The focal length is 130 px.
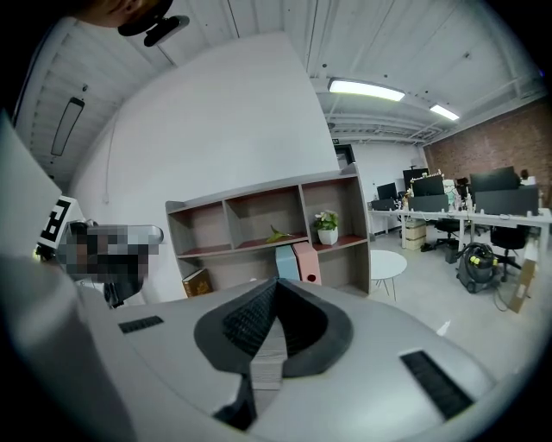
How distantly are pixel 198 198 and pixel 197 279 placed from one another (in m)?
0.417

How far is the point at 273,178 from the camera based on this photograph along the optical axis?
0.622 meters

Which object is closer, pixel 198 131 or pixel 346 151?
pixel 198 131

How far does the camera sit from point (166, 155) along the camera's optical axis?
0.625 meters

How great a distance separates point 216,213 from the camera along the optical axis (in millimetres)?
631

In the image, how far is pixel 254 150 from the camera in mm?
617

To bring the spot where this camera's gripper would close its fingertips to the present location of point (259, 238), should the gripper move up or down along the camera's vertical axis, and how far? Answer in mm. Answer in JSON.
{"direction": "down", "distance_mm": 58}

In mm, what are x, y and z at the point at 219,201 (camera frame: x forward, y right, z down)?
(504, -247, -59)

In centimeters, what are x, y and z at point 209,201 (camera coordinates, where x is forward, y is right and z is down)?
(49.8, -29.2, -6.0)

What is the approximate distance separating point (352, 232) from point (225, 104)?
102.5cm

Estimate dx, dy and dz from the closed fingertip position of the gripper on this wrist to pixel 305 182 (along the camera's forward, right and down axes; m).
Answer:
(0.378, 0.106, -0.181)

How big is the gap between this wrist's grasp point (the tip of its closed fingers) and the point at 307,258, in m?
0.288

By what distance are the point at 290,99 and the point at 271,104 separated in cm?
11.6

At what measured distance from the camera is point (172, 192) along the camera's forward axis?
634mm

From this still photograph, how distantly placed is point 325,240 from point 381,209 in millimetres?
3034

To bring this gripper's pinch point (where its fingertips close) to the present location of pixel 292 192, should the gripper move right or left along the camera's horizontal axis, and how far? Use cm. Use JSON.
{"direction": "right", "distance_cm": 6.9}

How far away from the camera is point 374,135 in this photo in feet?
9.076

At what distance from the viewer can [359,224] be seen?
533 mm

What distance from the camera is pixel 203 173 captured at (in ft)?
2.052

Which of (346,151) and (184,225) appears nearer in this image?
(184,225)

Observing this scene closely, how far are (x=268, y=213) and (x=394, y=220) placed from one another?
13.674ft

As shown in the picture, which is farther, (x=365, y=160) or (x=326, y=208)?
(x=365, y=160)

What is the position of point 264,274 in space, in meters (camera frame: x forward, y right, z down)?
(0.638, -0.080, 0.301)

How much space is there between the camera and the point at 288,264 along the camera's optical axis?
346 millimetres

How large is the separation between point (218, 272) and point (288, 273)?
488mm
